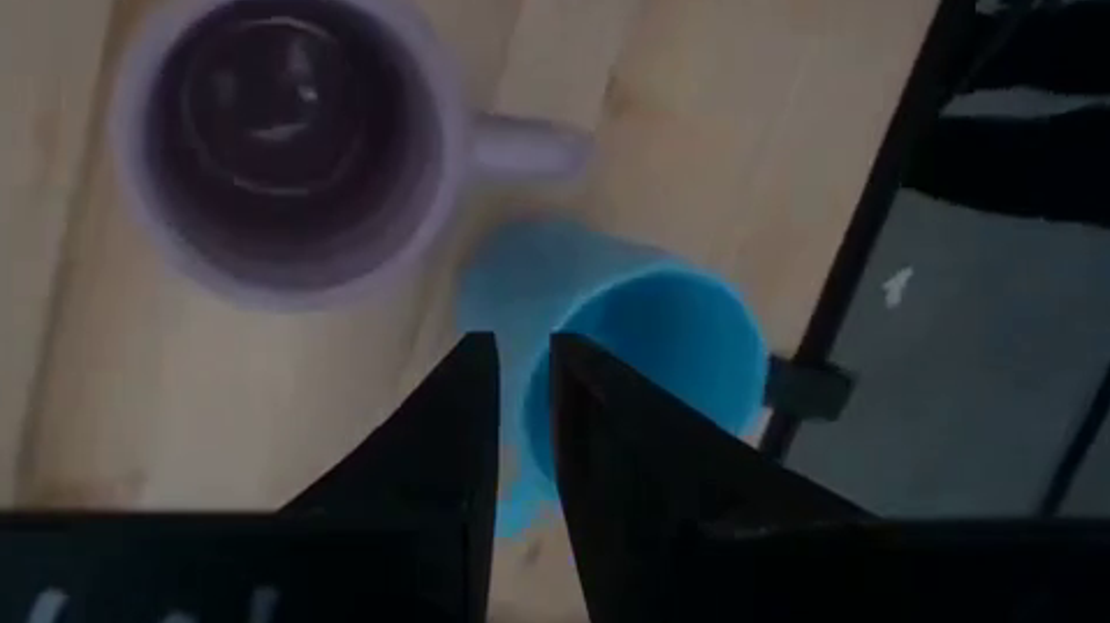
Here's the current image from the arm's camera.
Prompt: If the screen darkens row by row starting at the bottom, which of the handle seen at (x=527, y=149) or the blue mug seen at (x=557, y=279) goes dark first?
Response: the blue mug

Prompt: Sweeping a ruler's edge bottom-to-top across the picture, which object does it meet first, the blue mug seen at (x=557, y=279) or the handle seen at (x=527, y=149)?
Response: the blue mug

